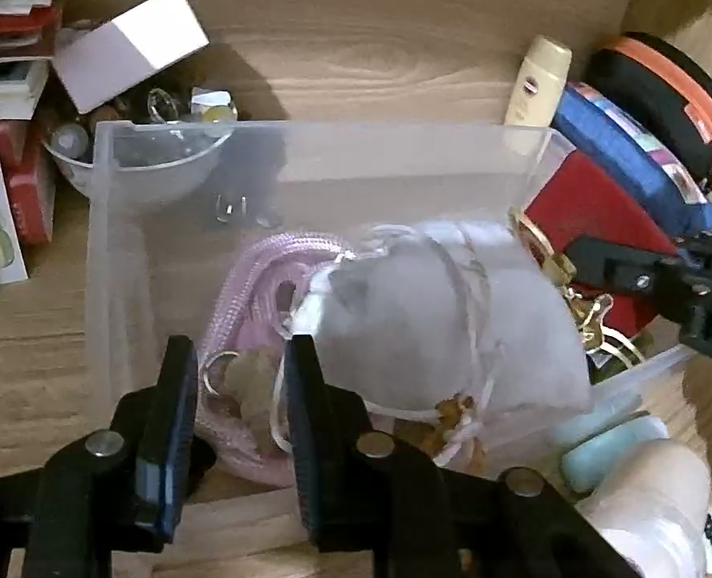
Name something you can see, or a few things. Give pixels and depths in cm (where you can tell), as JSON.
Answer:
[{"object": "pink cord", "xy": [253, 271]}, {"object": "red charm", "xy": [589, 207]}, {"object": "clear plastic bin", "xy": [117, 207]}, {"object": "white box", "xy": [133, 47], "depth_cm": 18.9}, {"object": "white drawstring pouch", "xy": [445, 318], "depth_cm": 13.6}]

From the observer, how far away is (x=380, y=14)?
0.308m

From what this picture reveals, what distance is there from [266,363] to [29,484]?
0.105 m

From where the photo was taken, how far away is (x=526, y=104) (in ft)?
1.242

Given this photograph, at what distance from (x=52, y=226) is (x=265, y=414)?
0.511ft

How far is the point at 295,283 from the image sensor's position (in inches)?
8.03

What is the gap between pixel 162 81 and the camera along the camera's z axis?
0.738 feet

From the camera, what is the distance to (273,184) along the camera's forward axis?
0.235m

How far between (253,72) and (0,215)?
0.192 m

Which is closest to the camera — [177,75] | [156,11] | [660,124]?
[156,11]

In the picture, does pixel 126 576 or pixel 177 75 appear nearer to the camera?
pixel 126 576

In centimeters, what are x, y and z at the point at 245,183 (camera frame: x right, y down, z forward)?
(-5.2, -5.1, 22.8)

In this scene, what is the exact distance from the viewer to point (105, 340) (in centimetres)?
11.1

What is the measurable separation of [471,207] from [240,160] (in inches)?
6.16

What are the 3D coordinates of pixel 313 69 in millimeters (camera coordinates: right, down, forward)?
(-25, -152, 318)

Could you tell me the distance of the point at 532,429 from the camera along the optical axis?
12.5cm

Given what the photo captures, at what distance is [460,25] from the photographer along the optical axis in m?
0.342
